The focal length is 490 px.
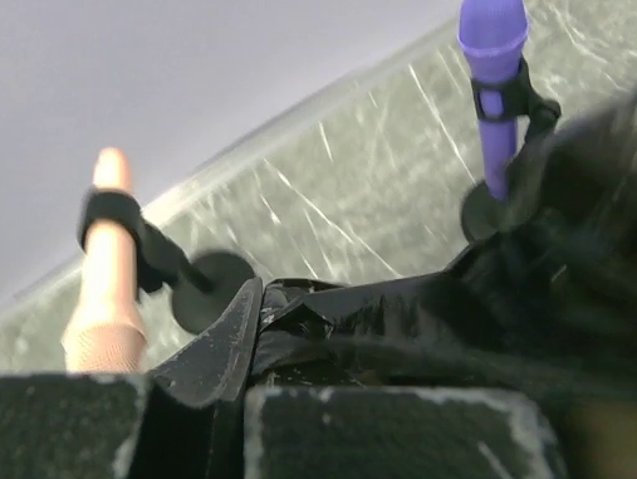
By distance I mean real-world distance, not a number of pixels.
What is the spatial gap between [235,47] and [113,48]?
142 millimetres

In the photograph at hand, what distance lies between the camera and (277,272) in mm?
596

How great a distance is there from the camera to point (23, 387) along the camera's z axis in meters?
0.033

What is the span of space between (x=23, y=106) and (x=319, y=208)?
349 millimetres

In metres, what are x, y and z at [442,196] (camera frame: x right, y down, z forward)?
(0.148, -0.051, 0.599)

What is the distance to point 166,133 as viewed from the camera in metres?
0.613

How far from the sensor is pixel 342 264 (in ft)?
1.918

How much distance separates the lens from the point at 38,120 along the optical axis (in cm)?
49.7

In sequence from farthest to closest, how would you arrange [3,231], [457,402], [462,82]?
[462,82] > [3,231] > [457,402]

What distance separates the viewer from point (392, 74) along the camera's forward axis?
694 mm

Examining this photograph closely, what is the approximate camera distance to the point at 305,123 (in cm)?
68.7

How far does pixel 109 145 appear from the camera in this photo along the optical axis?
0.577m

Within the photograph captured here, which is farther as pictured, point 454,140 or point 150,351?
point 454,140

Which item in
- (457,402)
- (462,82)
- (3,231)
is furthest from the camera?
(462,82)

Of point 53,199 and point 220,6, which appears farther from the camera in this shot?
point 53,199

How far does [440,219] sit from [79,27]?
1.424 ft

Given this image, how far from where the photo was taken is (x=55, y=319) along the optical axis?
626 mm

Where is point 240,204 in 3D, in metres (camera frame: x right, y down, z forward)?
(-0.104, -0.047, 0.647)

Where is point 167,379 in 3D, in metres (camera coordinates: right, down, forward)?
(-0.023, 0.021, 0.073)

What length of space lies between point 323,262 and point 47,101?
13.74 inches

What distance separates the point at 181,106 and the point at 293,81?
16.0cm

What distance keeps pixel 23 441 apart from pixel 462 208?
57.7 centimetres
